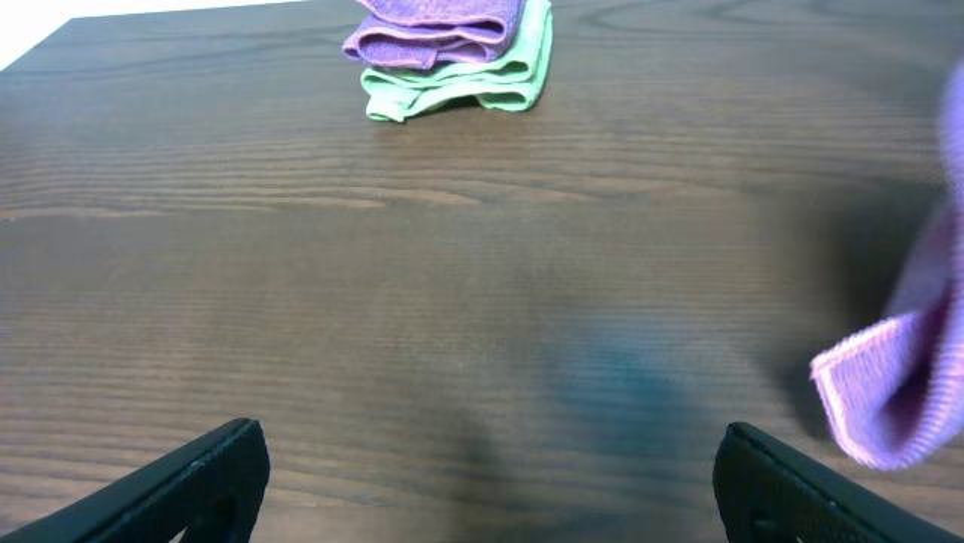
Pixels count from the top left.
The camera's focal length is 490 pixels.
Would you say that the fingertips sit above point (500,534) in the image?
Yes
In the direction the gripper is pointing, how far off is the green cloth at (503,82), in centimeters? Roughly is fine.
32cm
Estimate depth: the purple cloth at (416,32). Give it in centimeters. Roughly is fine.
35cm
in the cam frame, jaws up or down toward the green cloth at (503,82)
Up
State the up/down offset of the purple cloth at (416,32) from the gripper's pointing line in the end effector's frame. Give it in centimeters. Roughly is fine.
7cm up
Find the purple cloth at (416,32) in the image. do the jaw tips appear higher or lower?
Lower
